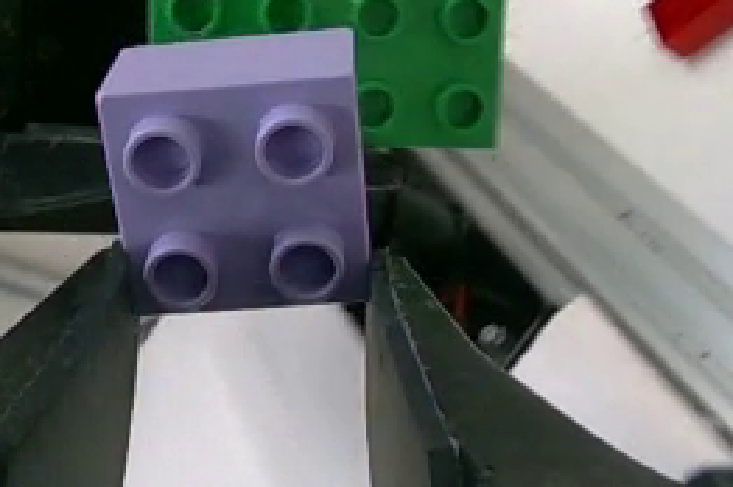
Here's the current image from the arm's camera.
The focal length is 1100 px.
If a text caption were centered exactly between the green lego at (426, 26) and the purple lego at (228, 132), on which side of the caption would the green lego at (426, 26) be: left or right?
Right
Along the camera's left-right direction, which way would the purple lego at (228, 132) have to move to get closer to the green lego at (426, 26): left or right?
Right
